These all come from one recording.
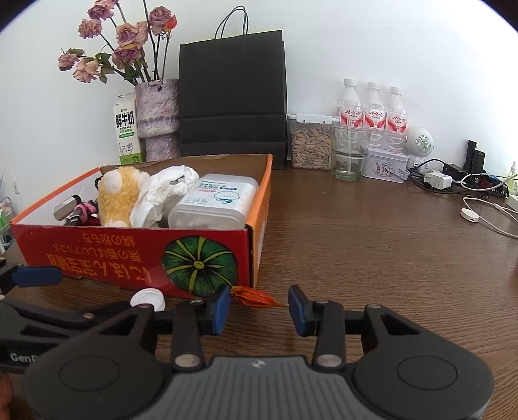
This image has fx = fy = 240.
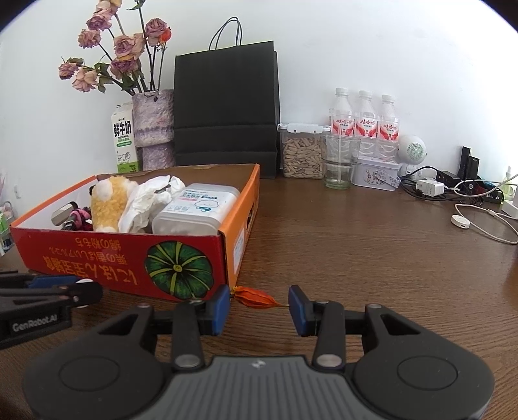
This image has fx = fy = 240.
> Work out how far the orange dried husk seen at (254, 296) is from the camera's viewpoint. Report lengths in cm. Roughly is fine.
About 15 centimetres.
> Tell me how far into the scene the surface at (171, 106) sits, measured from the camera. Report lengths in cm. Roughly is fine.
About 54 centimetres.
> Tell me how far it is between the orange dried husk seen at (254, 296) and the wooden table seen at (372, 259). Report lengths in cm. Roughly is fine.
About 17 centimetres.
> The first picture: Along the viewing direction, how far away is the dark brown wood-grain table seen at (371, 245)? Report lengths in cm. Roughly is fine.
About 26 centimetres.
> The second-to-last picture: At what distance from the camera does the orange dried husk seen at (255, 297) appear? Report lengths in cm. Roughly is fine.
About 16 centimetres.
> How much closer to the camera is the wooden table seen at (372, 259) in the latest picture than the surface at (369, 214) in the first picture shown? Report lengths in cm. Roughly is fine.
7 centimetres.
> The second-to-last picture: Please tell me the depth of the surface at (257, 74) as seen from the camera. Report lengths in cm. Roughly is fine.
About 44 centimetres.
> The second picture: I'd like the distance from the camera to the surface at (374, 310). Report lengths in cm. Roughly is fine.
About 8 centimetres.
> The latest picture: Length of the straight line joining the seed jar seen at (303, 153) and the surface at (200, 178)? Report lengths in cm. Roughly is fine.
About 26 centimetres.
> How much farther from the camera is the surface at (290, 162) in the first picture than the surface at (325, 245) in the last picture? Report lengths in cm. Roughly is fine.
26 centimetres.
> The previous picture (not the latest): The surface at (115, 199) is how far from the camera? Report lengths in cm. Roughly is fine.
About 19 centimetres.
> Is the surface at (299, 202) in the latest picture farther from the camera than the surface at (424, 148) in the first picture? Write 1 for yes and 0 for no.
0
